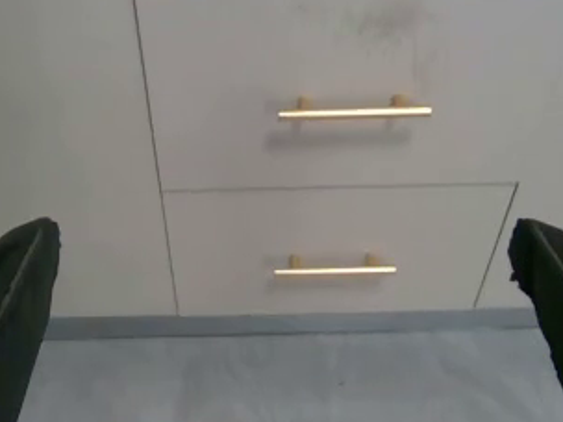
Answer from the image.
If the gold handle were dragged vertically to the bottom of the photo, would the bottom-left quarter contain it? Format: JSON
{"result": "no"}
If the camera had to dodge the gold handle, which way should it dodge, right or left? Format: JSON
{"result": "left"}
